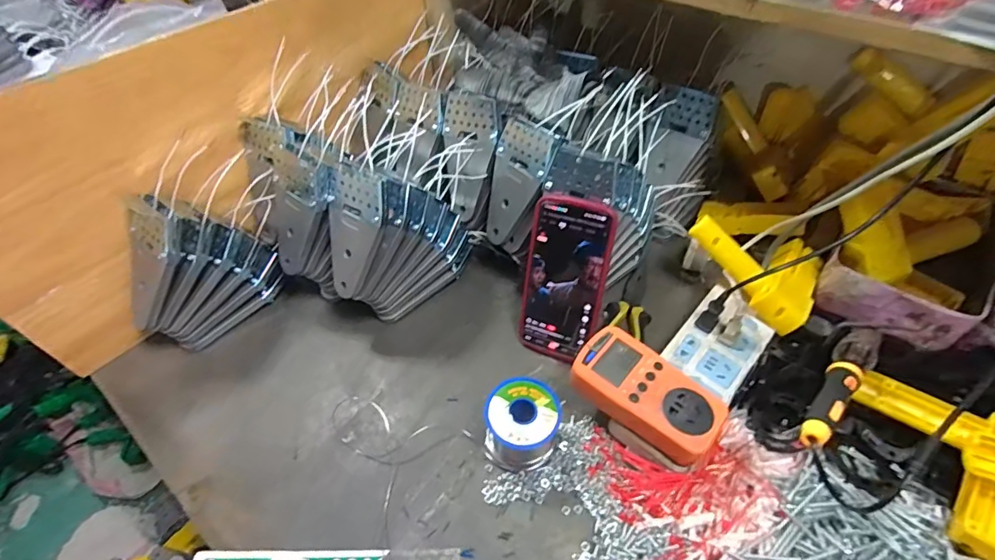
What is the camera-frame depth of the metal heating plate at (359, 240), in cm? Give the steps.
Edges: (361, 169), (342, 298)
Actual span parallel to the image plane ≈ 12.9 cm
Span in pixels = √((361 - 342)² + (298 - 169)²) = 130 px
Focal length ≈ 490 px
Distance = focal length × actual span / span in pixels = 490 × 12.9 / 130 = 48.6 cm
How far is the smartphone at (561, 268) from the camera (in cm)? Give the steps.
Edges: (579, 197), (550, 356)
Actual span parallel to the image plane ≈ 16.4 cm
Span in pixels = √((579 - 550)² + (356 - 197)²) = 162 px
Distance = focal length × actual span / span in pixels = 490 × 16.4 / 162 = 49.6 cm
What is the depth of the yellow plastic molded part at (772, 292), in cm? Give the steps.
Edges: (703, 215), (798, 328)
Actual span parallel to the image plane ≈ 16.3 cm
Span in pixels = √((798 - 703)² + (328 - 215)²) = 148 px
Distance = focal length × actual span / span in pixels = 490 × 16.3 / 148 = 54.0 cm
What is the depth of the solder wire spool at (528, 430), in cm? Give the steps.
Edges: (523, 376), (523, 470)
Actual span parallel to the image plane ≈ 8.6 cm
Span in pixels = 470 - 376 = 94 px
Distance = focal length × actual span / span in pixels = 490 × 8.6 / 94 = 44.8 cm
